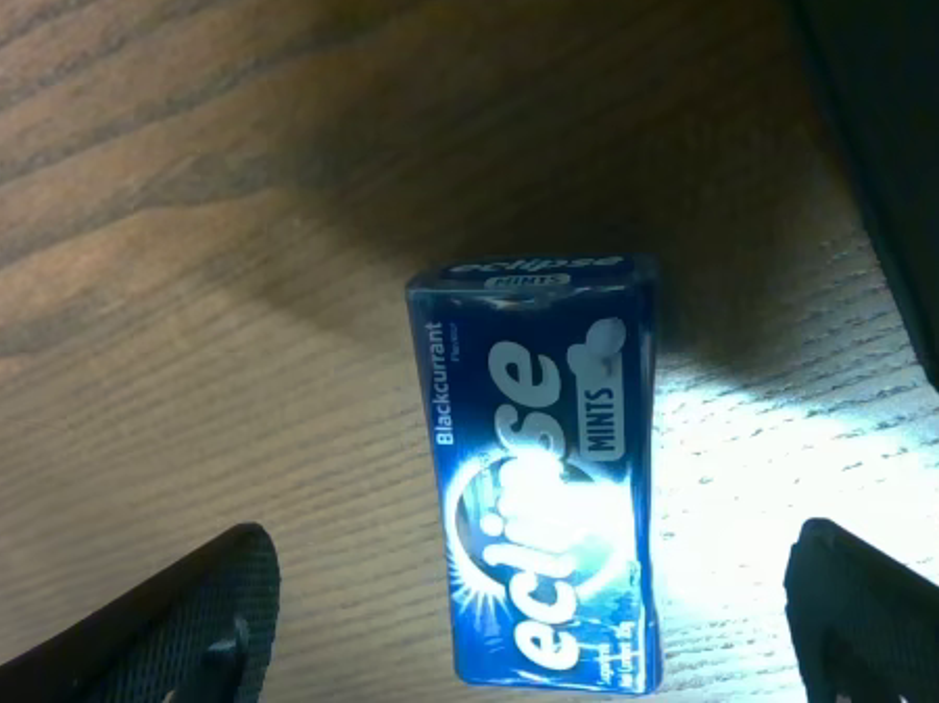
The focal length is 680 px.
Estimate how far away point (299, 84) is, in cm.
12.2
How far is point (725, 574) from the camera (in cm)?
13.3
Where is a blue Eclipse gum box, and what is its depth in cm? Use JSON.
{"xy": [531, 324], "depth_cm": 10.0}
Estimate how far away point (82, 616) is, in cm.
17.6
